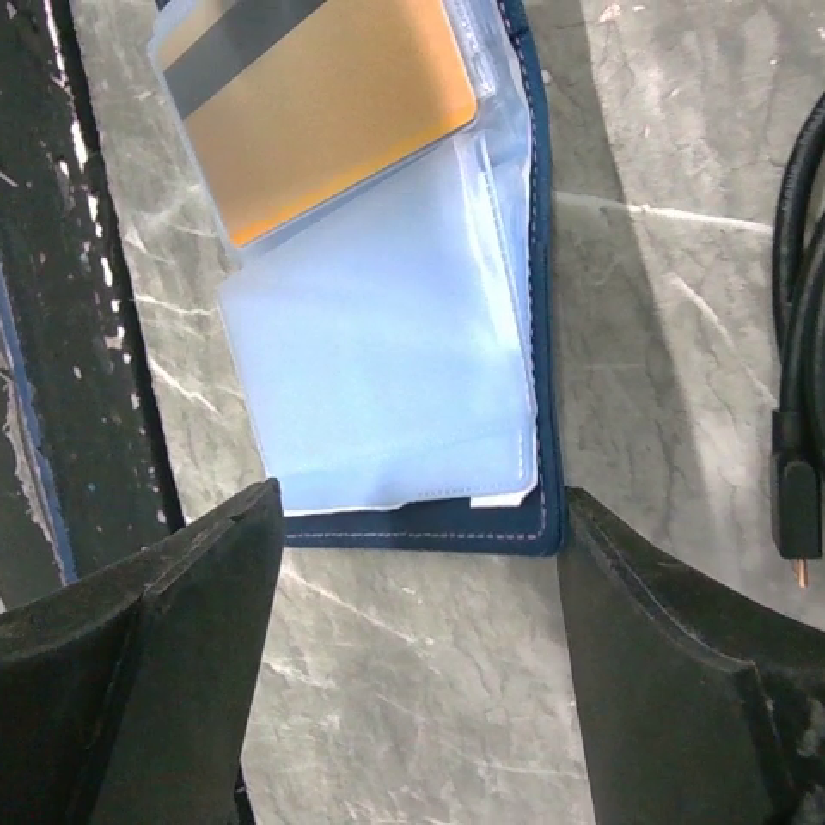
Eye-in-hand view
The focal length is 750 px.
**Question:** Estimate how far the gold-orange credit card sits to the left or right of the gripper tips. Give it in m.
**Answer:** left by 0.021

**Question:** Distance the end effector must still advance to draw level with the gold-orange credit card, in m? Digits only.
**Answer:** 0.075

